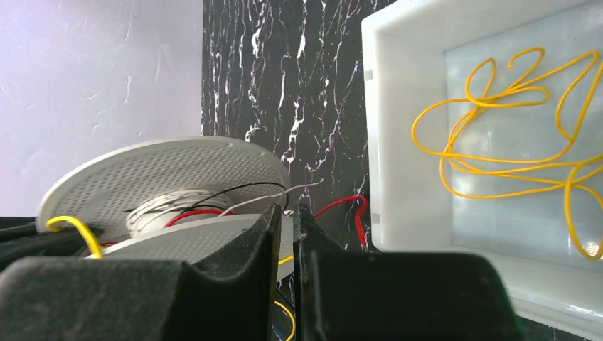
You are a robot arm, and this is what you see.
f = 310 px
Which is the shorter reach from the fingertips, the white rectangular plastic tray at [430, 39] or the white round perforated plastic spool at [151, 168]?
The white round perforated plastic spool.
